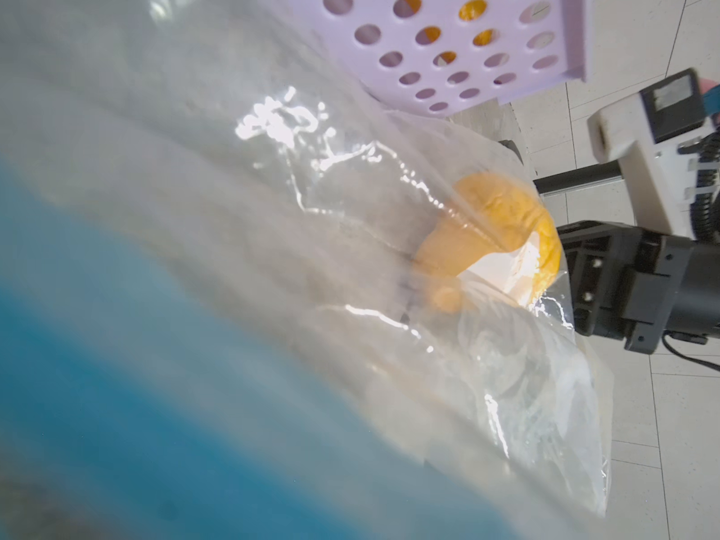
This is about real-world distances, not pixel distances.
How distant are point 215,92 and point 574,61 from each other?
13.5 centimetres

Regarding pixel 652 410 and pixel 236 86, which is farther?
pixel 652 410

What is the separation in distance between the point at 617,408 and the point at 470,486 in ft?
2.276

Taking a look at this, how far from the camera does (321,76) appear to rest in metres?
0.088

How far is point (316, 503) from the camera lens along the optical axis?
0.087 m

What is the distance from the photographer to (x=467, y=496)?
14.5 centimetres

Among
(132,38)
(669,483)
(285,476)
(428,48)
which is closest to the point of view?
(132,38)

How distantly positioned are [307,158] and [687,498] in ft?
2.917

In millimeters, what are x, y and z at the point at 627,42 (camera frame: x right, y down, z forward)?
(382, -303, 421)

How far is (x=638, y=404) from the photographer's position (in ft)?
1.906

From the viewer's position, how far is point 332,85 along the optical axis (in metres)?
0.092

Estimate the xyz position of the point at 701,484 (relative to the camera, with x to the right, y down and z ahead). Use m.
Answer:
(0.639, 0.375, 0.513)

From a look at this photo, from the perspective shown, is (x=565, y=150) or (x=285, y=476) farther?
(x=565, y=150)

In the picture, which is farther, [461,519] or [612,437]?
[612,437]

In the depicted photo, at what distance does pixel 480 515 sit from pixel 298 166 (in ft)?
0.578

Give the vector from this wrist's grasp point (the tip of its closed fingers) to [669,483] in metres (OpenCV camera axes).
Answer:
(0.601, 0.336, 0.447)

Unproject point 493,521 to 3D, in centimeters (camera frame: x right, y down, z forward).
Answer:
(7.1, 12.5, 15.1)

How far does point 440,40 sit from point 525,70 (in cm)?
4.5

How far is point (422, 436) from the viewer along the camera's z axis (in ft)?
0.414

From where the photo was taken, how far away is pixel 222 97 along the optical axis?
0.066 meters

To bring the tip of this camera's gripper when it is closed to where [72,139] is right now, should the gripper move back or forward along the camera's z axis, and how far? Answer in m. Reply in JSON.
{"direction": "back", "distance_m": 0.041}

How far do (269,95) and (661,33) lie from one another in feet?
1.980

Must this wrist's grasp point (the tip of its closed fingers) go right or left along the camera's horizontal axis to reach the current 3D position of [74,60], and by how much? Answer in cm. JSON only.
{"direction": "left", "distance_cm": 5.1}

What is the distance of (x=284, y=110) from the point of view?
7.6 centimetres

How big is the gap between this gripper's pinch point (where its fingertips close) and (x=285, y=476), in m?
0.028

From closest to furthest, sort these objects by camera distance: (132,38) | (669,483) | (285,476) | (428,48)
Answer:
(132,38), (285,476), (428,48), (669,483)
